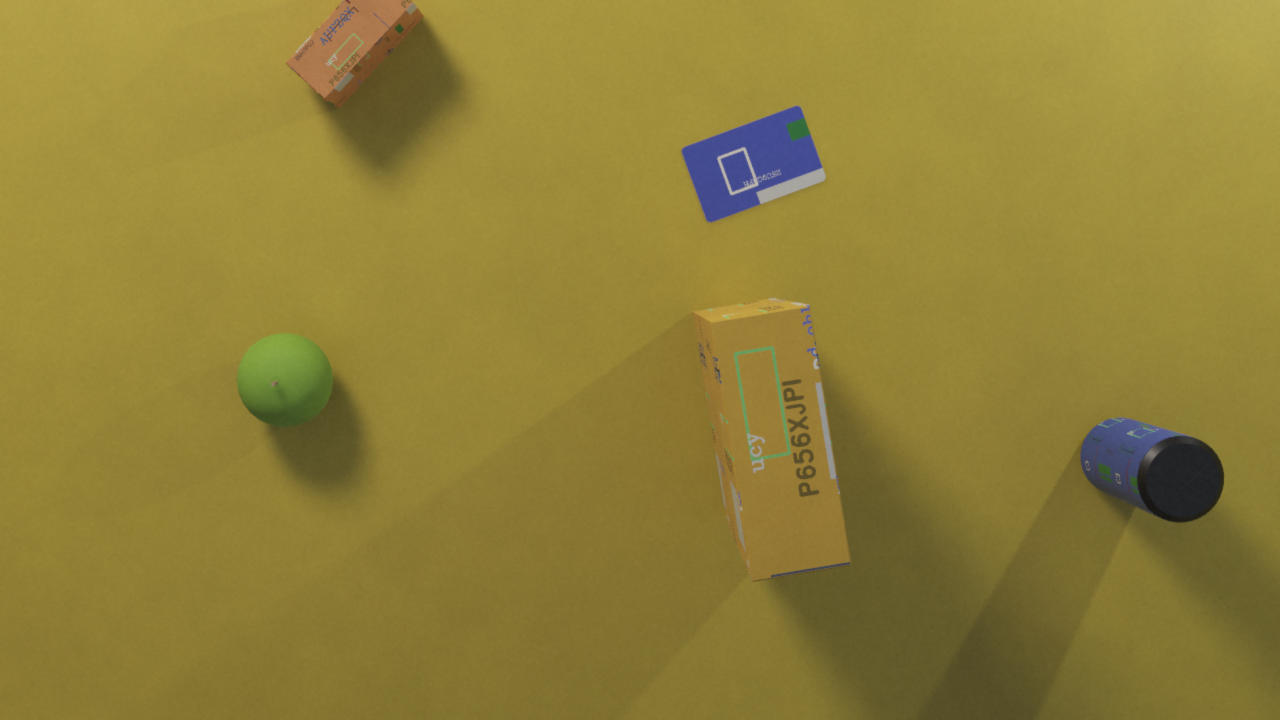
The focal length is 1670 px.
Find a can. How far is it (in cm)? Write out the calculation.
Position in the image: (1153, 469)
Edges: (1139, 507), (1165, 429)
Apparent size = √((1165 − 1139)² + (507 − 429)²) = 82 px
Physical size ≈ 5.1 cm
Distance from the camera = focal length × physical size ÷ apparent size = 1670 × 5.1 ÷ 82 = 103.9 cm
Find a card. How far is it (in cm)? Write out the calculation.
Position in the image: (753, 164)
Edges: (694, 185), (813, 142)
Apparent size = √((813 − 694)² + (185 − 142)²) = 127 px
Physical size ≈ 8.5 cm
Distance from the camera = focal length × physical size ÷ apparent size = 1670 × 8.5 ÷ 127 = 111.8 cm
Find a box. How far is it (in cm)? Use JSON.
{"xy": [772, 437], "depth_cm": 92.1}
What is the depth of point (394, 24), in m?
1.068
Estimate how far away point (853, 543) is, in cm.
114.6
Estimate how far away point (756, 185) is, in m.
1.132
